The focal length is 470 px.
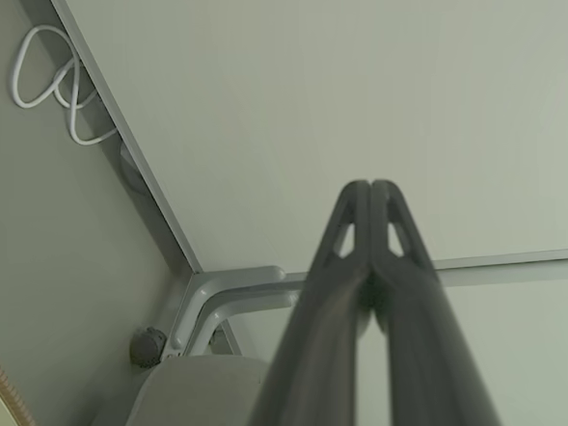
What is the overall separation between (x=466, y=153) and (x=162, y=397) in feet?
1.877

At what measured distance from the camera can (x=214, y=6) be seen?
0.654 metres

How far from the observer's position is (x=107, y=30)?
0.710 metres

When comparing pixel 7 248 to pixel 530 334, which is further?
pixel 530 334

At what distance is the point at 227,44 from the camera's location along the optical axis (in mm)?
688

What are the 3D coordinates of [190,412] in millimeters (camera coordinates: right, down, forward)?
(-117, 262, 686)

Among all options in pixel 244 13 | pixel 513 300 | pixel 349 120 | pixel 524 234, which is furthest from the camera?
pixel 513 300

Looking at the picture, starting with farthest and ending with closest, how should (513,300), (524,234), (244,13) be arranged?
(513,300) → (524,234) → (244,13)

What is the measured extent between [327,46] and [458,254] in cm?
47.4

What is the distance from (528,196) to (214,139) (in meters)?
0.541

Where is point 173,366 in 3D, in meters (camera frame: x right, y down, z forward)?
(-0.157, 0.225, 0.770)

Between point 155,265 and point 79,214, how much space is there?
22.8cm

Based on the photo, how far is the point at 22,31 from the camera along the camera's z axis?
2.394 feet

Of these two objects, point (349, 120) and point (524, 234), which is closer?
point (349, 120)

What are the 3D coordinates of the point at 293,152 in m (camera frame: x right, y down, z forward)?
(0.018, -0.100, 0.790)

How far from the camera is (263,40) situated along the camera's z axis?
0.672 meters

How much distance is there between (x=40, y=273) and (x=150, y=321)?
0.284 m

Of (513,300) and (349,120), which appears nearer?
(349,120)

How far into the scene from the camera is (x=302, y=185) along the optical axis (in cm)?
83.2

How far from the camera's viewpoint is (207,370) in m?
0.744

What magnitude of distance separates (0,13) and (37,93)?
0.116 meters

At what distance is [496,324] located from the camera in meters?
0.967

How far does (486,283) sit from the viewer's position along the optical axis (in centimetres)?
90.1
